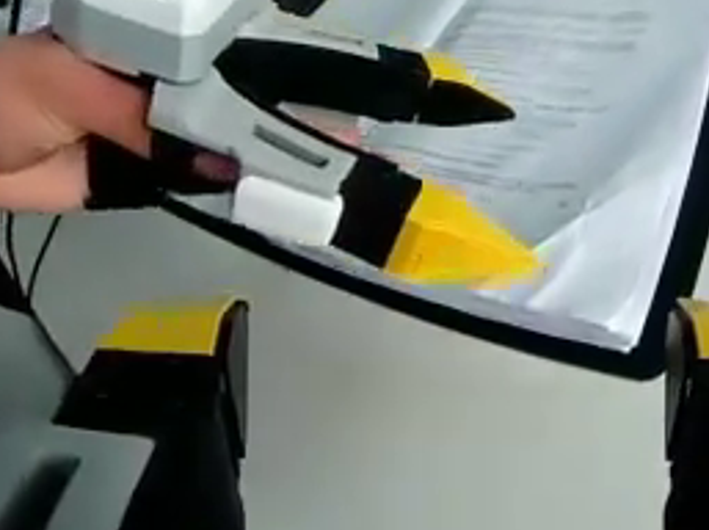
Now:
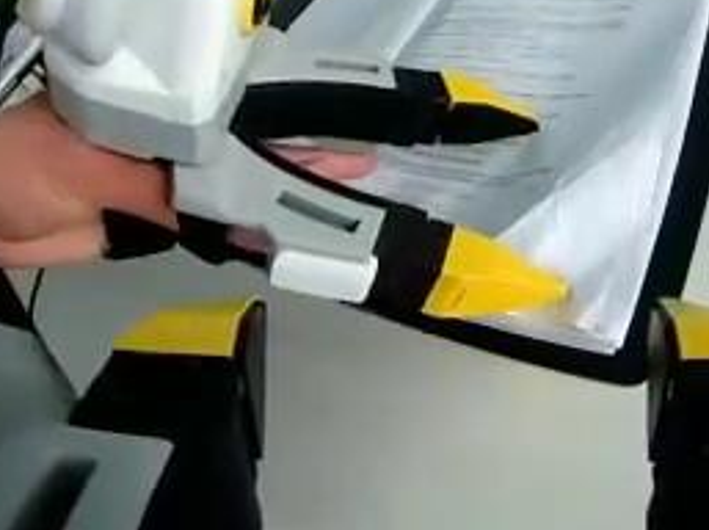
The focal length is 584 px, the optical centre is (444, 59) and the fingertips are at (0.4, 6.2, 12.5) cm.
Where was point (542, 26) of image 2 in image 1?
[558, 43]
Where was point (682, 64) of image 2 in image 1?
[692, 88]
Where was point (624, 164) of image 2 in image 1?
[639, 178]
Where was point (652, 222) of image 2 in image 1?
[664, 232]
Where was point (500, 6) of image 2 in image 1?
[518, 24]
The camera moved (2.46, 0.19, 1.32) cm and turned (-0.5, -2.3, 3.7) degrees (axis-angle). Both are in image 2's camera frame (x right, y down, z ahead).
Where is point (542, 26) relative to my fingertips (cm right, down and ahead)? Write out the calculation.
Same point in image 1: (558, 43)
Lens distortion: small
Corrected for the turn = (558, 43) rotated by (0.5, 2.3, -3.7) degrees = (581, 30)
Shift in x = 581 - 542 = 39 px
Pixels from centre = 581 - 444 = 137 px
Depth = (focal length × move right - pixels from centre × move ahead) / shift = (584 × 2.46 - 137 × 1.32) / 39 = (1436.64 - 180.84) / 39 = 1255.8 / 39 = 32.2 cm
Right of the camera = (x - centre x) × depth / focal length = (542 - 444) × 32.2 / 584 = 5.4 cm
Down from the camera = (y - centre y) × depth / focal length = (26 - 59) × 32.2 / 584 = -1.8 cm
From the fingertips = (right, down, depth) - fingertips = (5.4, -1.8, 32.2) - (0.4, 6.2, 12.5) = (5.0, -8.0, 19.7) cm
Would closing now pinch that exact spot? no
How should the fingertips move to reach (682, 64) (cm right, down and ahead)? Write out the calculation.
Same point in image 1: (692, 88)
Lens distortion: too large to triangulate
Depth by eye ≈ 24.7 cm
Right of the camera ≈ 10.7 cm
Down from the camera ≈ 0.2 cm
From the fingertips = (right, down, depth) - fingertips = (10.7, 0.2, 24.7) - (0.4, 6.2, 12.5) = (10.3, -6.0, 12.2) cm
Would closing now pinch that exact spot? no
